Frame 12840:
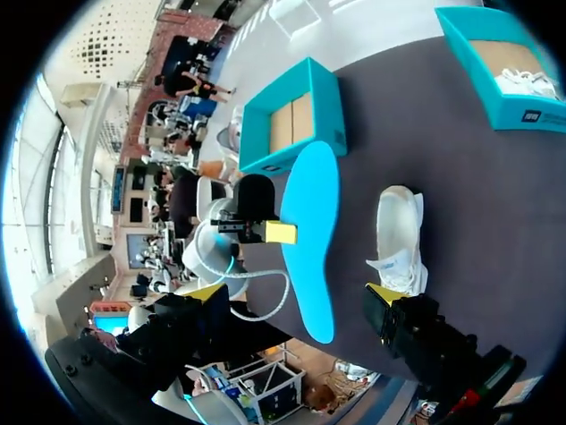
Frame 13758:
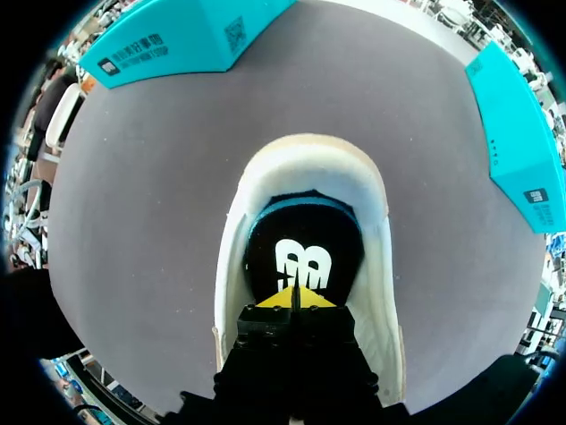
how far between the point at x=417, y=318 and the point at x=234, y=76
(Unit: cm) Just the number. 35.6
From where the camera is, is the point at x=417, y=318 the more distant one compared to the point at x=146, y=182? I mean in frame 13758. No
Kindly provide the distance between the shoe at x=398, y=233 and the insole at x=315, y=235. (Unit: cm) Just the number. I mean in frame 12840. 22.0
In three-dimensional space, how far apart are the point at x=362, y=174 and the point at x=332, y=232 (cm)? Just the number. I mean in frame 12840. 33.8
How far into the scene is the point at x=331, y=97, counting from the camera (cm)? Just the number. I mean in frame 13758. 17.2
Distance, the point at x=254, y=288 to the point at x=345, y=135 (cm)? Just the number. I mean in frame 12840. 75.2
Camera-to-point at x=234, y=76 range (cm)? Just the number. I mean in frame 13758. 18.2
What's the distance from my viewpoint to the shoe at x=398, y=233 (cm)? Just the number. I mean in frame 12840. 30.9
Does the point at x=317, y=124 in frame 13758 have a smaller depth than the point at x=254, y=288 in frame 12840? Yes
